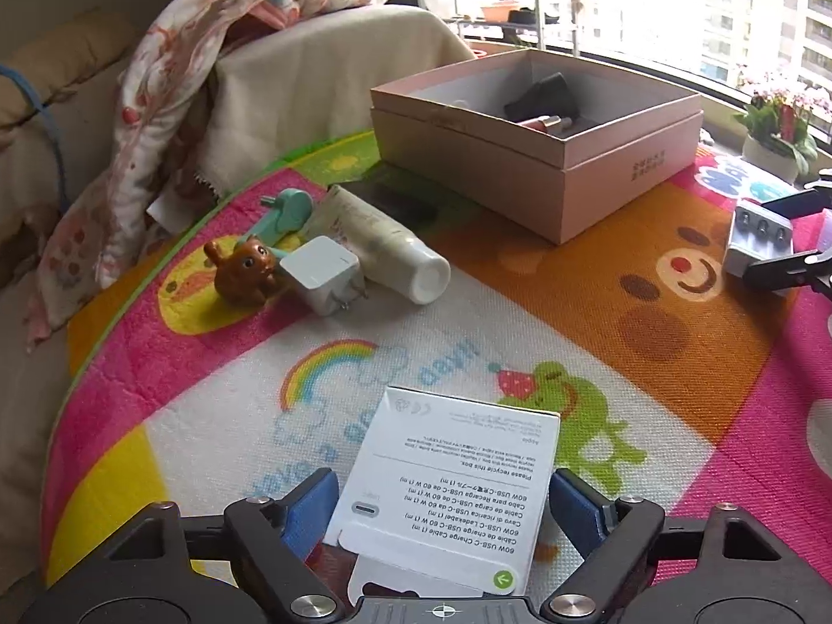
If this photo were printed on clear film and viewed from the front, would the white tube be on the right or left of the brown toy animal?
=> Right
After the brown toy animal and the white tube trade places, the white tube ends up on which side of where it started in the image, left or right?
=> Left
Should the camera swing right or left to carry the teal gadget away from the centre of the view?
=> Right
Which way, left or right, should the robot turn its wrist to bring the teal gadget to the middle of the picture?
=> Left
